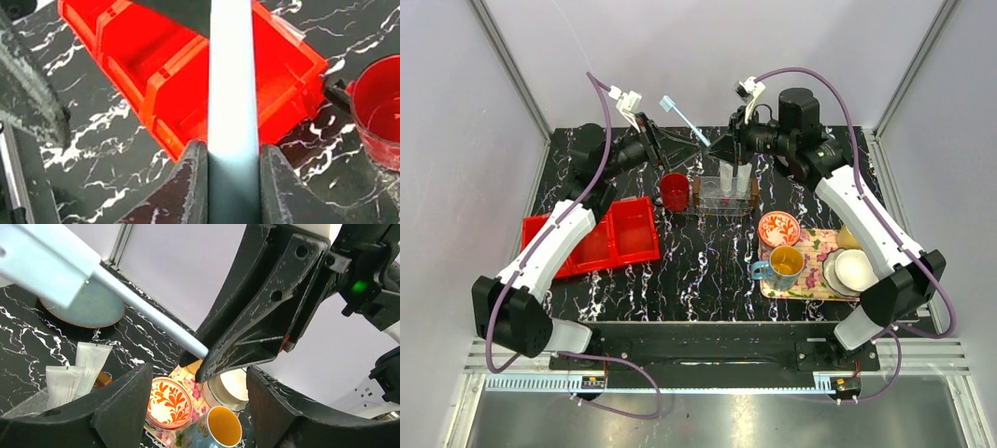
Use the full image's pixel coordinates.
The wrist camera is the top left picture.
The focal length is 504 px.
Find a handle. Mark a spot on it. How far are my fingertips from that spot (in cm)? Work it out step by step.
Where the fingertips would meet: pixel (238, 157), depth ≈ 14.9 cm
Handle: pixel (230, 74), depth ≈ 12.8 cm
Ahead = object depth - fingertip depth = 12.8 - 14.9 = -2.1 cm
Right of the fingertips ≈ -0.2 cm
Down from the fingertips ≈ -2.4 cm
Total distance = √(ahead² + right² + down²) = √((-2.1)² + (-0.2)² + (-2.4)²) = 3.2 cm
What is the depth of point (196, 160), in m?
0.13
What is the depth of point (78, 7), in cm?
65.2
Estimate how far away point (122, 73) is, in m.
0.59
